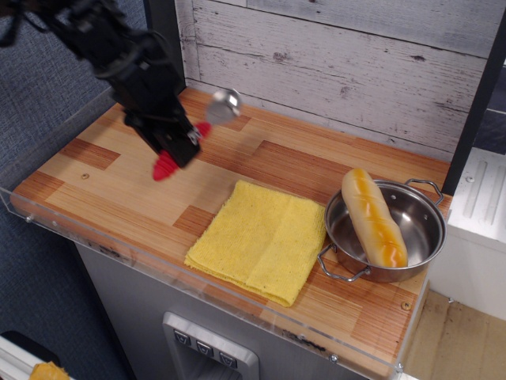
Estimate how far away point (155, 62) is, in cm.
38.8
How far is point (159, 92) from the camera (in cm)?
39.9
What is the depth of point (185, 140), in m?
0.426
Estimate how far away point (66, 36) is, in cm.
35.7
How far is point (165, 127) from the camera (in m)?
0.396
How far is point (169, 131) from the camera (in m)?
0.400
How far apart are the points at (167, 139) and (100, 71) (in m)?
0.074
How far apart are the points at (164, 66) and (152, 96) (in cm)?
2.7
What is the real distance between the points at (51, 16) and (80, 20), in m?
0.026
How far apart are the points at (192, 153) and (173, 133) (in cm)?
3.8
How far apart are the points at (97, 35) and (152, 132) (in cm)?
11.0
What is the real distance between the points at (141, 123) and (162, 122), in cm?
3.6
